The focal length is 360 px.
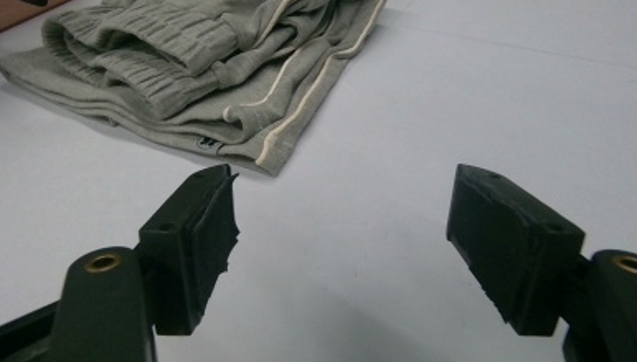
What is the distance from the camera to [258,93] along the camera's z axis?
8.70 inches

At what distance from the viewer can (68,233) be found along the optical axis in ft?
0.553

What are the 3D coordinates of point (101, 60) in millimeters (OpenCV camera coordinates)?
(-134, -75, 218)

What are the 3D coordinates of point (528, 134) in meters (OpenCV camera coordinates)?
(0.109, -0.024, 0.187)

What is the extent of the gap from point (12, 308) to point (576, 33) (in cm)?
35.4

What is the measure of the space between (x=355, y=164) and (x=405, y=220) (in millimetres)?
40

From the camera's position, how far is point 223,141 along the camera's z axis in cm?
18.8

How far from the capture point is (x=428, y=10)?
284 mm

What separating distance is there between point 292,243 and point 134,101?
13.8 centimetres

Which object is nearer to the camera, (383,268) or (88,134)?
(383,268)

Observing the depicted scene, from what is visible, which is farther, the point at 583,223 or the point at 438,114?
the point at 438,114

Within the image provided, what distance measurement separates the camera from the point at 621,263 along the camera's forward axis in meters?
0.066

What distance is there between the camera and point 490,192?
83 mm

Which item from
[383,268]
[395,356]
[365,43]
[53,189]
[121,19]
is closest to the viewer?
[395,356]

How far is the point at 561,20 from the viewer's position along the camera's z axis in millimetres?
259

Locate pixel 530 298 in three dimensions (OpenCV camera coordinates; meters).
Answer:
(0.043, 0.024, 0.073)

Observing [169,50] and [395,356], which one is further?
[169,50]

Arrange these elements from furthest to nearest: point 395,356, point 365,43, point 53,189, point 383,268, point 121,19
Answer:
point 365,43
point 121,19
point 53,189
point 383,268
point 395,356

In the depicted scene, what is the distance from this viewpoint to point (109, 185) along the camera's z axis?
0.612ft

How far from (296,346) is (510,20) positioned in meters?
0.270

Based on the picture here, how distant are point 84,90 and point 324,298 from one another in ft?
0.681

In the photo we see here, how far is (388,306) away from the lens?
134 millimetres

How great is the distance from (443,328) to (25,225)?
19.7cm
